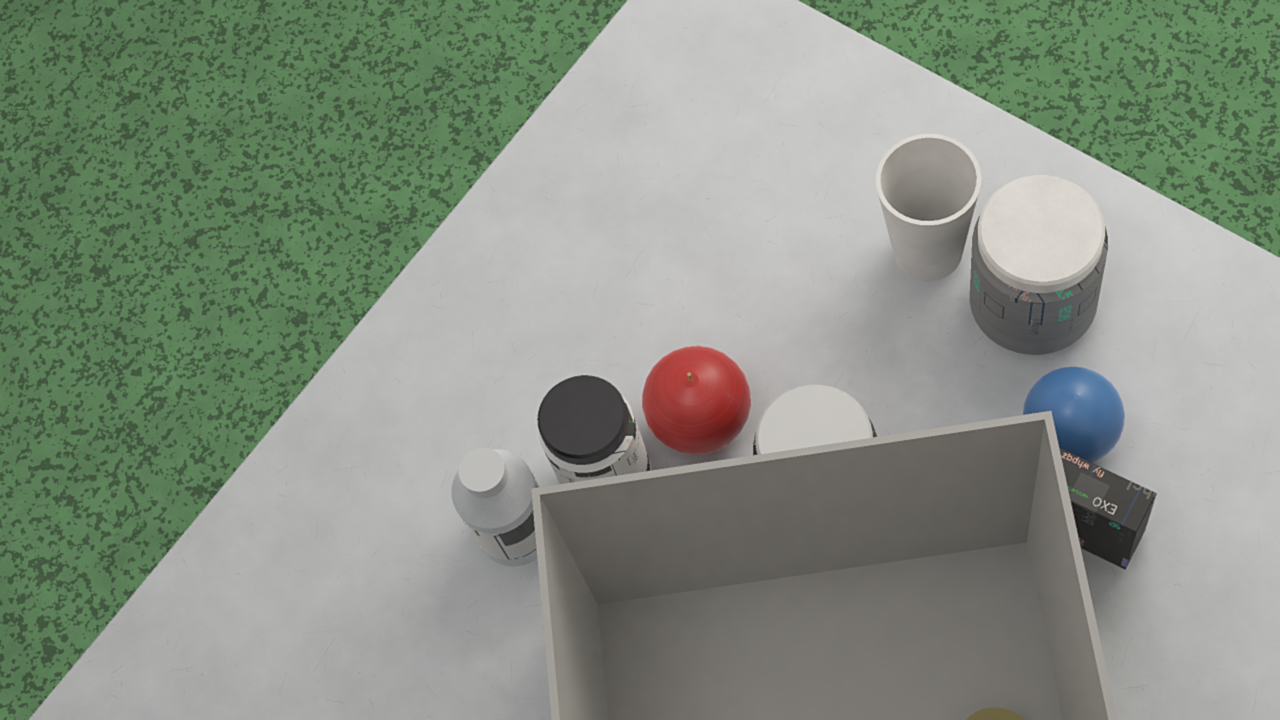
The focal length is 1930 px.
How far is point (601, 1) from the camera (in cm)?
224.9
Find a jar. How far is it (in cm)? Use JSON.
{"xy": [590, 431], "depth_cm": 124.2}
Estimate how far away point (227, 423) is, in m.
2.09
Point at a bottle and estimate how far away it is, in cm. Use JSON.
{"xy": [497, 504], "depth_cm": 125.3}
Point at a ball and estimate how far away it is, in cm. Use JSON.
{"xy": [1080, 410], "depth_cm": 125.6}
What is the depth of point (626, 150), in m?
1.46
